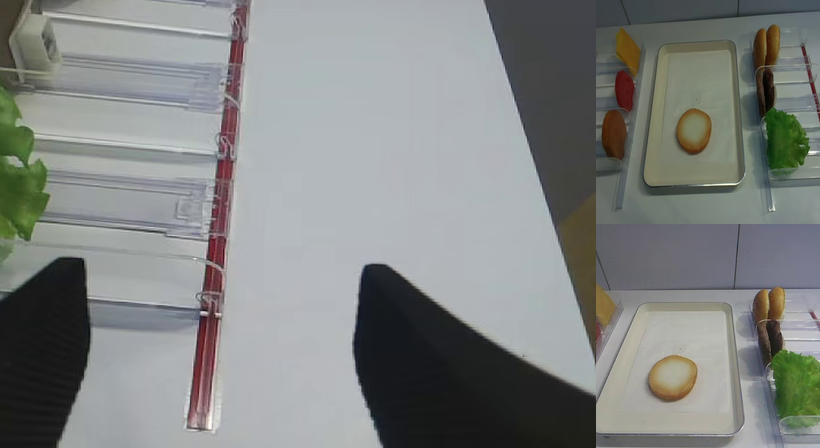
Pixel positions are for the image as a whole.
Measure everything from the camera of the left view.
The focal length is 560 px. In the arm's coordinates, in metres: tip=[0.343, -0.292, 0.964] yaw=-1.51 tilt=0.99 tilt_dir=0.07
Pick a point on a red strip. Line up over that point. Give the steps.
Red strip: at (226, 145)
Where the gripper would land: (229, 438)
Gap right in the image ≈ -0.003 m
Gap up in the image ≈ 0.174 m
Image right, in the arm's axes = (cos(yaw), sin(yaw)) = (cos(-1.51), sin(-1.51)) = (0.061, -0.998)
Image up, in the arm's axes = (-sin(yaw), cos(yaw)) = (0.998, 0.061)
Move = gap right × image right + gap up × image up = -0.003 × (0.061, -0.998) + 0.174 × (0.998, 0.061) = (0.173, 0.014) m
New position = tip + move = (0.343, -0.292) + (0.173, 0.014) = (0.516, -0.278) m
Length of the move = √(0.173² + 0.014²) = 0.174 m
Lined up before moving (within 0.02 m)? 0.174 ≥ 0.02, so no
